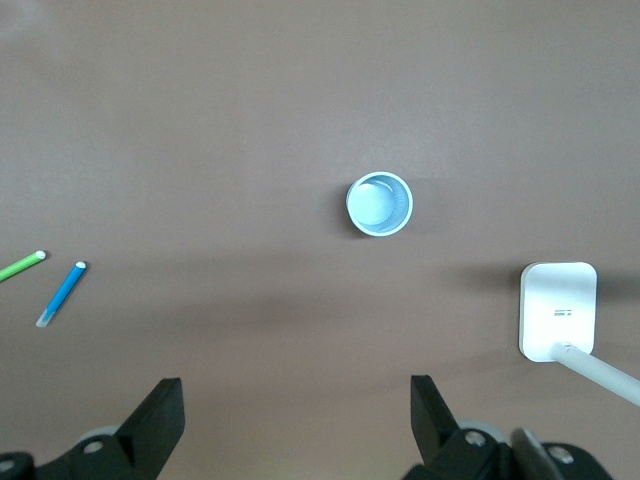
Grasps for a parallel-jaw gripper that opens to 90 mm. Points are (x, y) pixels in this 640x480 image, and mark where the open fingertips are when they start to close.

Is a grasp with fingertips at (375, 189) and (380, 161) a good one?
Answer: Yes

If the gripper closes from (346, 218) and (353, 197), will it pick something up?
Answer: No

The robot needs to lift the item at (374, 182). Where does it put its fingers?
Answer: [[386, 204], [423, 206]]

